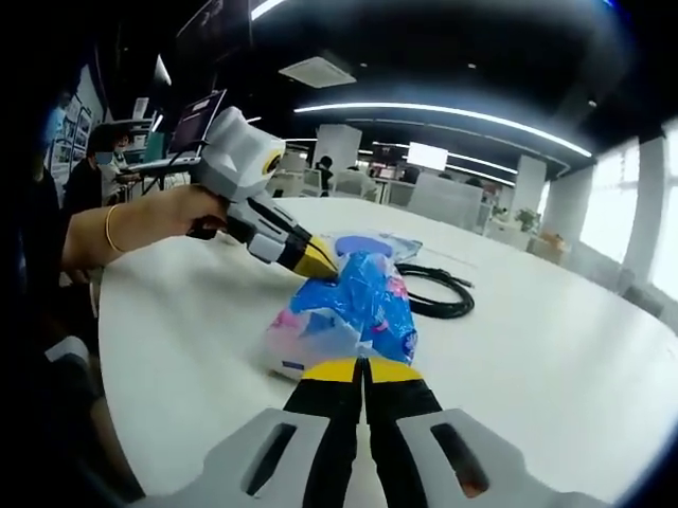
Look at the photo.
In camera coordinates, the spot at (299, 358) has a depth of 12.7 centimeters.
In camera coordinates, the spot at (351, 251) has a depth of 34.8 centimeters.
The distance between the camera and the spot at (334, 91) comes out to 349.8 centimeters.
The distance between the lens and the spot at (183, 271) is 21.3 centimeters.
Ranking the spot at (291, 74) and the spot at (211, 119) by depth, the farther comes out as the spot at (291, 74).
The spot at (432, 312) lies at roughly 23.7 centimeters from the camera.
